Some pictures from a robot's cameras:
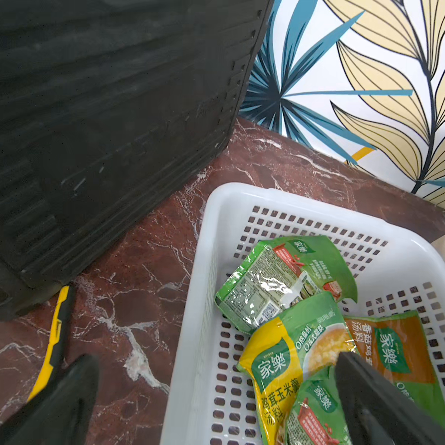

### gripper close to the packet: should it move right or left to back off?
left

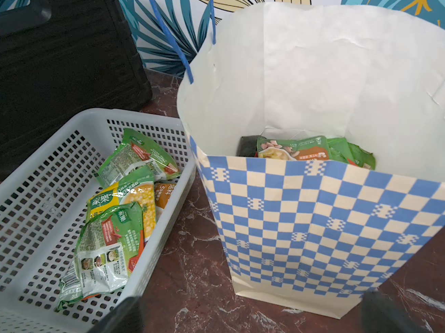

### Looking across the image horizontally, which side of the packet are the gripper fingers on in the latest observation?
right

